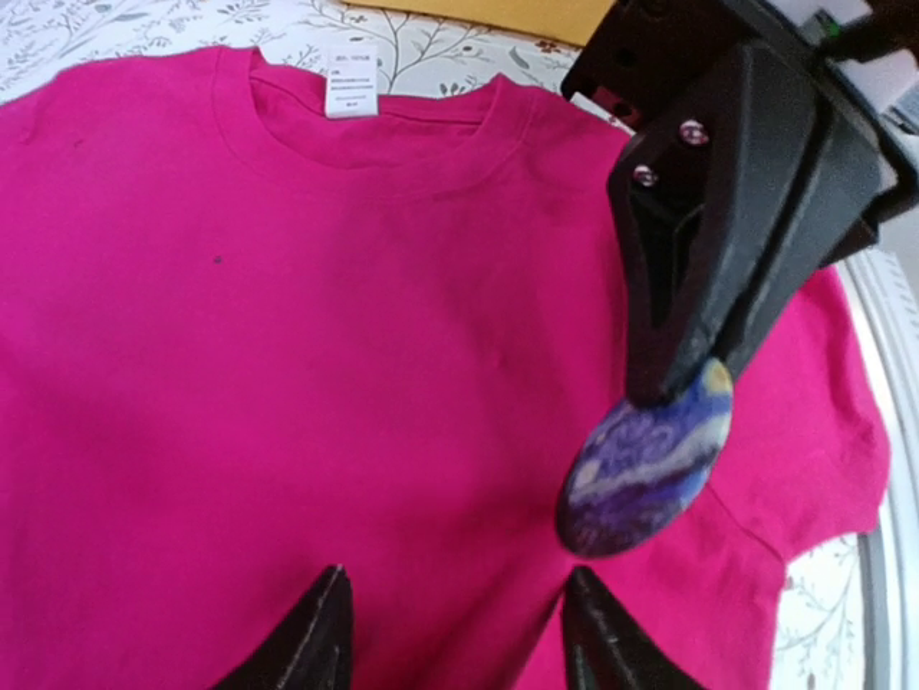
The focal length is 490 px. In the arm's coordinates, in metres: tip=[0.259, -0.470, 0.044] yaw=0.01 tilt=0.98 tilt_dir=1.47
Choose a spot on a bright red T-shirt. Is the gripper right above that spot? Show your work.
Bright red T-shirt: at (305, 341)
Where the gripper would land: (435, 589)
Error right in the picture ~ -0.044 m
Error up in the picture ~ 0.074 m
Picture right, in the arm's axes = (cos(yaw), sin(yaw)) = (cos(0.01), sin(0.01)) = (1.000, 0.010)
Picture up, in the arm's axes = (-sin(yaw), cos(yaw)) = (-0.010, 1.000)
Move = error right * picture right + error up * picture up = -0.044 * (1.000, 0.010) + 0.074 * (-0.010, 1.000) = (-0.045, 0.074) m
Goal = tip + move = (0.259, -0.470) + (-0.045, 0.074) = (0.214, -0.396) m
Length of the move = sqrt((-0.045)**2 + 0.074**2) = 0.087 m
Lined up (within 0.02 m)? 0.087 >= 0.02, so no
